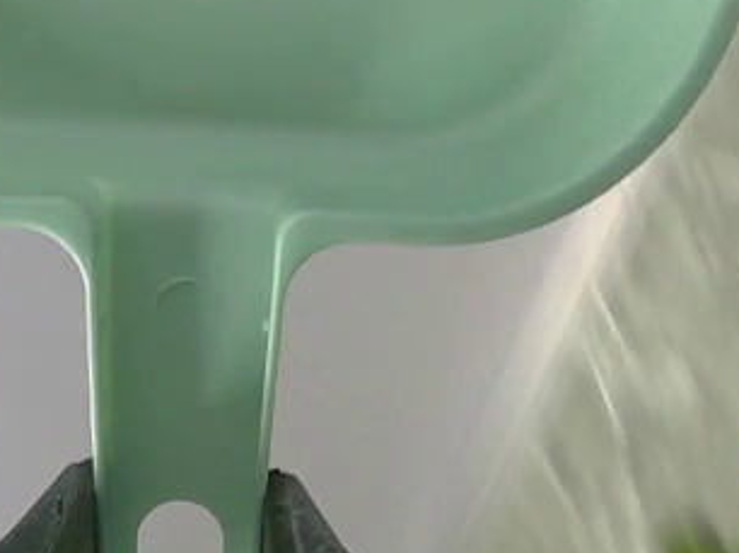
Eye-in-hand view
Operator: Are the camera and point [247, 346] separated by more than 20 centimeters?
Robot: no
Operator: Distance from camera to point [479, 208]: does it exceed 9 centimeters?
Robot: yes
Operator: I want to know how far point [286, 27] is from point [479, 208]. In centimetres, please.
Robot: 4
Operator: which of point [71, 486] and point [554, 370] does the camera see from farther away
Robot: point [554, 370]
